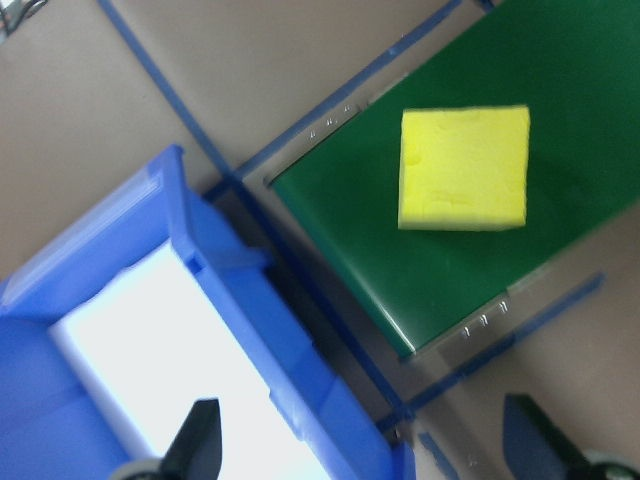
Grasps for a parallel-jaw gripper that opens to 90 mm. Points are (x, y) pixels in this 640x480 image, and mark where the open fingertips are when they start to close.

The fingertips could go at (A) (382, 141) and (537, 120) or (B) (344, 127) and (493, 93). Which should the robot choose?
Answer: A

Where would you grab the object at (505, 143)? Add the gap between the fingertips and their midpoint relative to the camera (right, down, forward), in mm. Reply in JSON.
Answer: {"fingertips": [[381, 173], [535, 172]], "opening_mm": 88, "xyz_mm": [78, -40, 272]}

